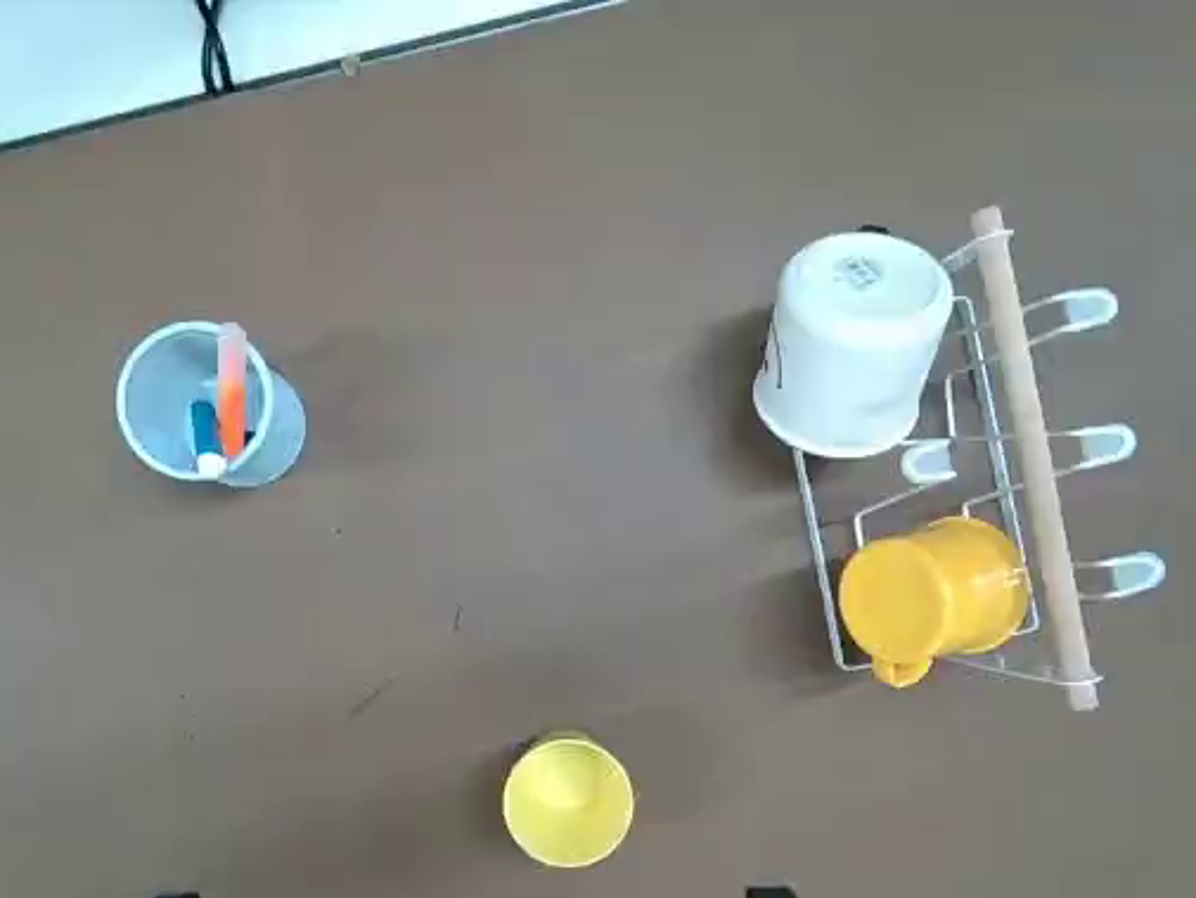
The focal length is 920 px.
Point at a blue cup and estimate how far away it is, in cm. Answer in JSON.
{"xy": [169, 368], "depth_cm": 54.2}
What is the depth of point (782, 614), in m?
0.615
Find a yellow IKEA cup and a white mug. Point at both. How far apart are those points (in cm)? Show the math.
Yellow IKEA cup: at (943, 591), depth: about 45.3 cm
White mug: at (865, 297), depth: about 45.7 cm
Offset across the image: about 15.2 cm
Depth offset = 45.7 - 45.3 = 0.4 cm
Total distance = sqrt(offset across the image^2 + depth offset^2) = sqrt(15.2^2 + 0.4^2) = 15.2 cm
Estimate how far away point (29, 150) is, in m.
0.613
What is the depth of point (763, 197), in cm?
60.8
